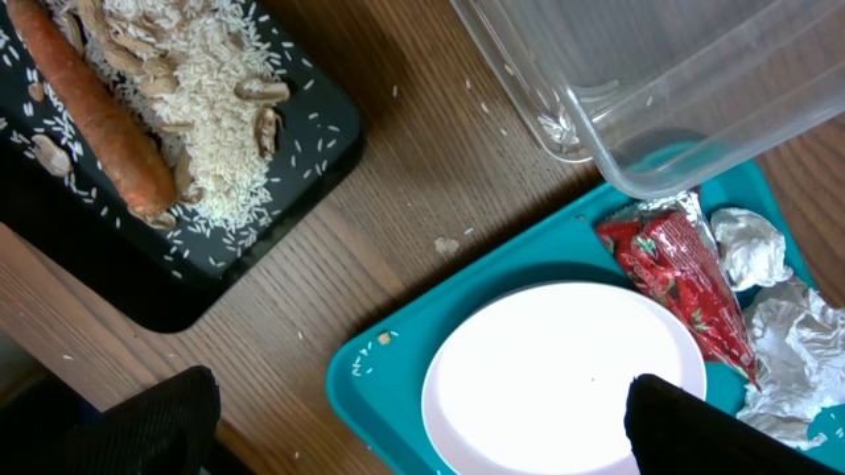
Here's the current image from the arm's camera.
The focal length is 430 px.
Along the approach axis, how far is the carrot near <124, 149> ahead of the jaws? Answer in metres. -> Approx. 0.150m.
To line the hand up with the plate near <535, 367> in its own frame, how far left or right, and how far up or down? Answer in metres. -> Shift 0.077m right and 0.138m down.
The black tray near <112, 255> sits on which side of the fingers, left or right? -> My answer: left.
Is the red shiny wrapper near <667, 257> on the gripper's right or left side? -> Pretty sure it's right.
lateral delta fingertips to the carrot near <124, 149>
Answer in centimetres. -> Probably 15.7cm left.
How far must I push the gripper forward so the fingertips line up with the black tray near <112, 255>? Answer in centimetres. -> 16.4cm from the fingertips.
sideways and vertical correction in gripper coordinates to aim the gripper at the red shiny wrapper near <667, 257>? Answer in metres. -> The gripper should go 0.136m right and 0.042m down.
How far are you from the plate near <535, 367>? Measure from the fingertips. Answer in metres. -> Around 0.221m to the plate near <535, 367>.
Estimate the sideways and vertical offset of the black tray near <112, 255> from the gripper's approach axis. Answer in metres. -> You'd move 0.195m left and 0.055m down.
